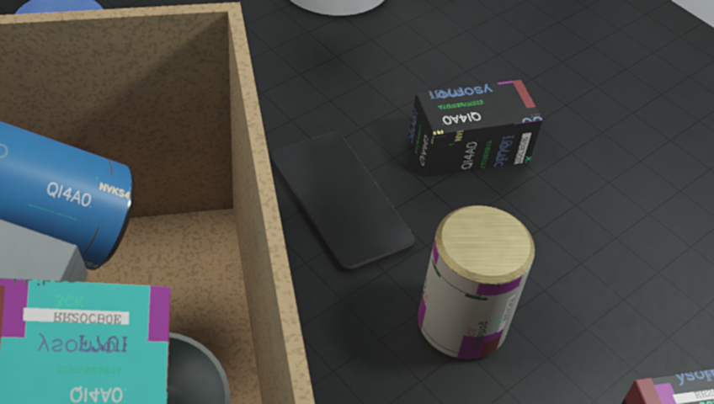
Relative to the camera, the can seen at x=474, y=281 sits at a depth of 0.68 meters.
The box seen at x=474, y=127 has a depth from the camera of 0.86 meters.
The estimated depth of the surface at x=388, y=246 from the camera is 0.82 meters.
The distance from the camera to the surface at x=355, y=215 is 0.84 meters.
The estimated depth of the surface at x=363, y=196 from the camera is 0.86 meters.
